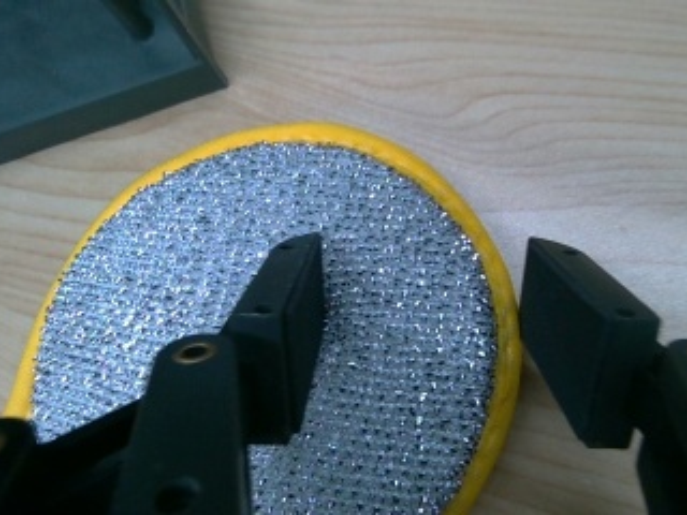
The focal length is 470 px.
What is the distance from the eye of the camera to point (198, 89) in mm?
166

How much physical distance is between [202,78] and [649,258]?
0.147 m

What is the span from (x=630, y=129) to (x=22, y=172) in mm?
207

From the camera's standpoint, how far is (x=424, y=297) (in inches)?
3.73

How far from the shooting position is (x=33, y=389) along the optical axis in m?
0.121

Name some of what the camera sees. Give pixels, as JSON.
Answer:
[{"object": "mesh", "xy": [361, 322]}]

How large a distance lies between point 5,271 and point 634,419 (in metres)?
0.192

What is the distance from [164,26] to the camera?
0.156 m

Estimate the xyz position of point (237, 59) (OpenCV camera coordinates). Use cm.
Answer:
(-3.7, -7.1, 17.0)

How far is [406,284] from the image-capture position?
9.7 cm

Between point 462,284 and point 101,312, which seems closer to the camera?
point 462,284

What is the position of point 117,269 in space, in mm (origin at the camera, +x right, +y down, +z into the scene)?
(-59, 3, 127)

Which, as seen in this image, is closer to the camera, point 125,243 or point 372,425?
point 372,425

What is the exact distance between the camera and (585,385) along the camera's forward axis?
0.231ft

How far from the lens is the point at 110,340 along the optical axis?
0.118 metres

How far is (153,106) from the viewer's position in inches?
6.71

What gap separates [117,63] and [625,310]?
168 mm

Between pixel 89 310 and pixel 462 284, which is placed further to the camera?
pixel 89 310
